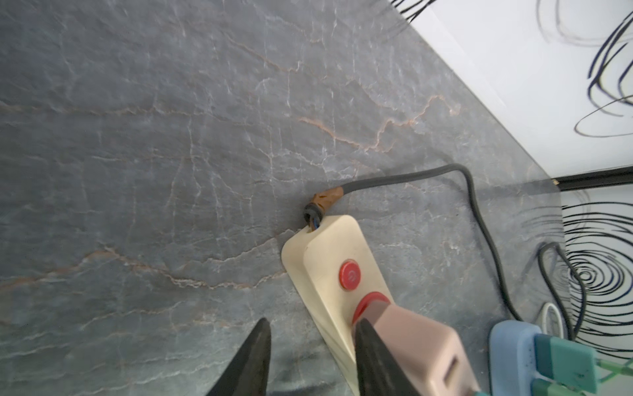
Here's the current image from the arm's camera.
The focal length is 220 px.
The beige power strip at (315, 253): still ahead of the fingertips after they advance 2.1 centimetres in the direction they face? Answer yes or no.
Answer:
yes
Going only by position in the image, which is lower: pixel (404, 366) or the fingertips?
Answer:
pixel (404, 366)
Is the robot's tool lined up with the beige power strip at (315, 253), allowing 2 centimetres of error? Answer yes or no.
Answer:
yes
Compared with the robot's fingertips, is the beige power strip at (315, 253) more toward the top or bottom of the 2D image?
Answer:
top
